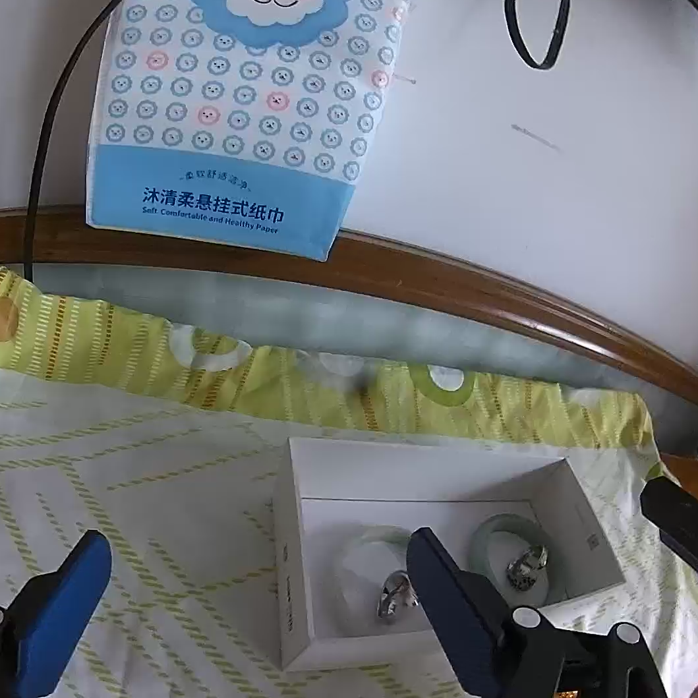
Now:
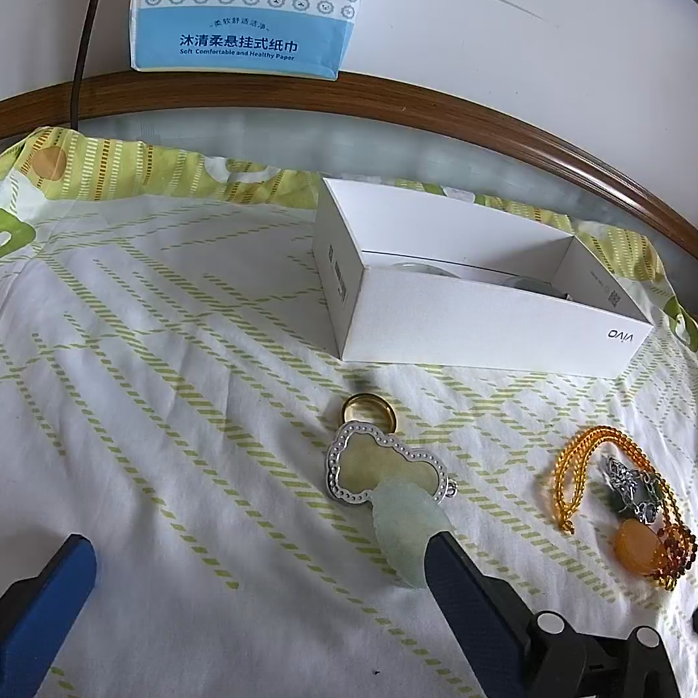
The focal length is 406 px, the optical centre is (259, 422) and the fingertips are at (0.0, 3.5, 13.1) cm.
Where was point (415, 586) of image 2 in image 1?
out of view
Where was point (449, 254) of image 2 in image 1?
[421, 497]
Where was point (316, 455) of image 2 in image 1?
out of view
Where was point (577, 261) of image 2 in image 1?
[561, 489]
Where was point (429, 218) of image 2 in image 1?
[404, 472]
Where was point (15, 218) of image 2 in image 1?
out of view
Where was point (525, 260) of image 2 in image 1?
[505, 488]
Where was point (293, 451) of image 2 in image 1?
out of view
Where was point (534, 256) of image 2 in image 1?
[515, 484]
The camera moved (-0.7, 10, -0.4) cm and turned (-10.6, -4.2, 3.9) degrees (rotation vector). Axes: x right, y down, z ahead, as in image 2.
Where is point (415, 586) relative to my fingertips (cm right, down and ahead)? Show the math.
In image 1: out of view, so can't triangulate
Depth ≈ 11.0 cm
Right of the camera ≈ 4.8 cm
Down from the camera ≈ 5.0 cm
From the fingertips = (right, down, depth) - fingertips = (4.8, 5.0, 11.0) - (0.0, 3.5, 13.1) = (4.8, 1.5, -2.1) cm
Between the fingers? maybe
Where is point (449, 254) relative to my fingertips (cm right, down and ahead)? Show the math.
In image 1: (421, 497)
Lens distortion: too large to triangulate
Depth ≈ 21.7 cm
Right of the camera ≈ 11.9 cm
Down from the camera ≈ -10.5 cm
From the fingertips = (right, down, depth) - fingertips = (11.9, -10.5, 21.7) - (0.0, 3.5, 13.1) = (11.9, -14.0, 8.6) cm
Between the fingers? no
